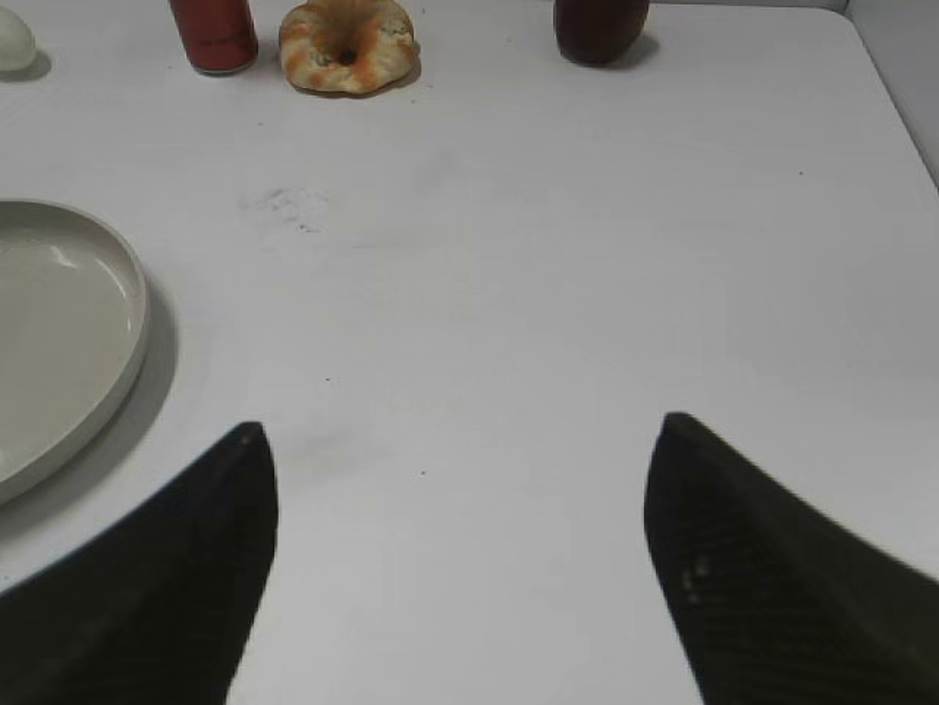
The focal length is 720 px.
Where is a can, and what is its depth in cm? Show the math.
Pixel: (213, 31)
Edge pixels: (181, 38), (257, 38)
Size in the image = 257 - 181 = 76 px
Physical size ~ 4.8 cm
Distance from the camera = focal length * physical size / size in the image = 720 * 4.8 / 76 = 45.5 cm
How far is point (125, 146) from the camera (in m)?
0.45
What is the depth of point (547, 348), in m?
0.35
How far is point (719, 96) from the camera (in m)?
0.46
